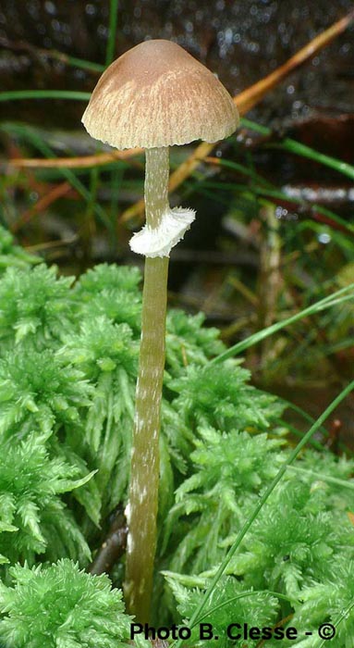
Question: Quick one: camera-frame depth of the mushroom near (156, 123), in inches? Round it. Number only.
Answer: 5

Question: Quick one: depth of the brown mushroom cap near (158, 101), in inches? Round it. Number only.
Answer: 5

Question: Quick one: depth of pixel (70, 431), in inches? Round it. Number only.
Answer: 6

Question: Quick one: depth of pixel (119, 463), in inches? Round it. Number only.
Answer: 6

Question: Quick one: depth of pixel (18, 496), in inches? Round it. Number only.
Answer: 6

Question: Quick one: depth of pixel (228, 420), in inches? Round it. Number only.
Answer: 7

